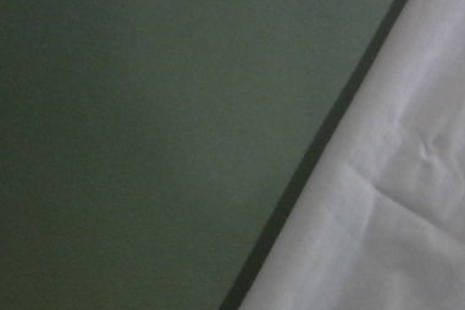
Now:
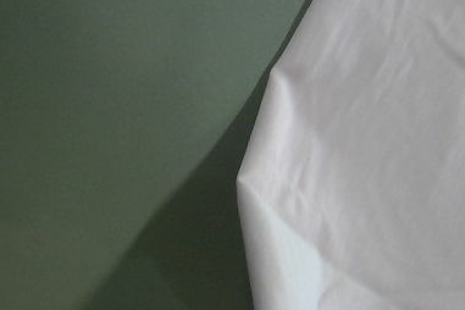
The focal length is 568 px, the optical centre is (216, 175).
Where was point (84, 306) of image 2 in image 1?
out of view
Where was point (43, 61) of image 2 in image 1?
[67, 193]
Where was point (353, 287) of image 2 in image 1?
out of view
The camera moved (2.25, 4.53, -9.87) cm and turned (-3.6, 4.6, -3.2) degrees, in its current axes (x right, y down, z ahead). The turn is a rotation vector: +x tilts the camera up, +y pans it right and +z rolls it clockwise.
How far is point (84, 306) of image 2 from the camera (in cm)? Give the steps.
Match in image 1: out of view, so can't triangulate
Depth ≈ 26.6 cm
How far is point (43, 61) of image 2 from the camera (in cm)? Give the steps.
Match in image 1: (67, 193)
Lens distortion: small
Without the rotation = (67, 193) rotated by (3.6, -4.6, 3.2) degrees = (17, 147)
Shift in y = 147 − 61 = 86 px
Pixels from centre = 147 − 175 = -28 px
Depth = (focal length × move down − pixels from centre × move ahead) / shift = (568 × 4.53 − (-28) × (-9.87)) / 86 = (2573.04 − 276.36) / 86 = 2296.68 / 86 = 26.7 cm
